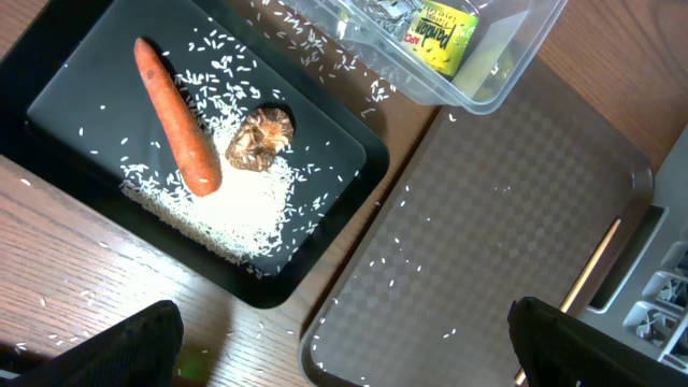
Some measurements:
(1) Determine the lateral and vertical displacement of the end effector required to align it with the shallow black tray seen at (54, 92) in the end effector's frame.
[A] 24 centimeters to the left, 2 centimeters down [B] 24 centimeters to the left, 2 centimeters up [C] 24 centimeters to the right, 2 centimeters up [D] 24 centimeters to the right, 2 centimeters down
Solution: B
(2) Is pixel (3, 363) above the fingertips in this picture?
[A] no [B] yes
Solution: A
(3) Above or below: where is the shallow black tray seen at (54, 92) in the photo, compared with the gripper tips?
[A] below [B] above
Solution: B
